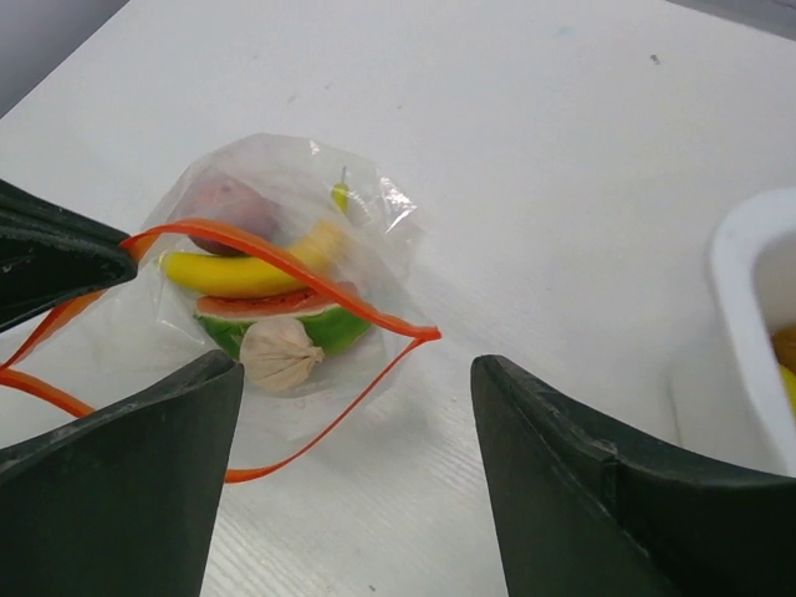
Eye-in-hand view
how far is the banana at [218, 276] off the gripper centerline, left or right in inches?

Left 3.7 inches

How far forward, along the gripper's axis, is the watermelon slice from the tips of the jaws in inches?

5.5 inches

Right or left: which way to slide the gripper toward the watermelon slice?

Left

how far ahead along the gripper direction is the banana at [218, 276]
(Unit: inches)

6.3 inches

